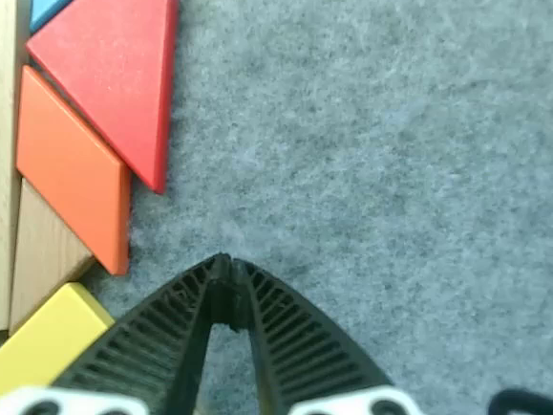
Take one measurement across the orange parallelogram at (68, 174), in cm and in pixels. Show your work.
Physical span: about 2.5 cm
Endpoints: (44, 197), (105, 142)
Span in pixels = sqrt((105 - 44)^2 + (197 - 142)^2) = 82 px
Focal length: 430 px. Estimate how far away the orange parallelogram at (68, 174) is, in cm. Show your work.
Depth = focal length * physical span / span in pixels = 430 * 2.5 / 82 = 13.1 cm
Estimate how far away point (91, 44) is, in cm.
14.3
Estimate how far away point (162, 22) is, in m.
0.143
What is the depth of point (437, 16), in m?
0.147
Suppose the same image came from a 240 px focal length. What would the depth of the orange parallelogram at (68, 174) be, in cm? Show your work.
Depth = focal length * physical span / span in pixels = 240 * 2.5 / 82 = 7.3 cm
